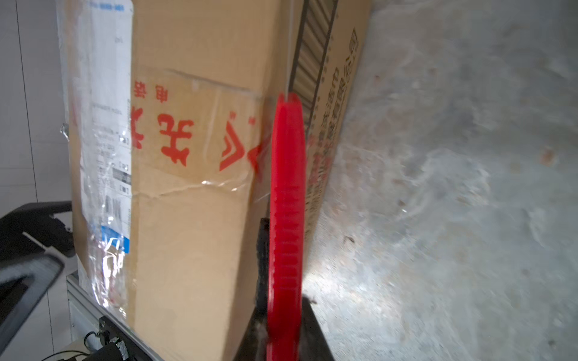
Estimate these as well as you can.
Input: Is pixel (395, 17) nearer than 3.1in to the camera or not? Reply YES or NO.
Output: NO.
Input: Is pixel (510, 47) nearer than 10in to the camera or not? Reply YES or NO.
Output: YES.
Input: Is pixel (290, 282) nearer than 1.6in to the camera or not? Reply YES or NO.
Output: NO.
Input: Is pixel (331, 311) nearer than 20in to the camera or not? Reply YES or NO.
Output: YES.
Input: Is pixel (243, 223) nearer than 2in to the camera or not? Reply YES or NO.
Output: NO.
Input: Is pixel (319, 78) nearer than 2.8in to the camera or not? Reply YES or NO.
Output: NO.
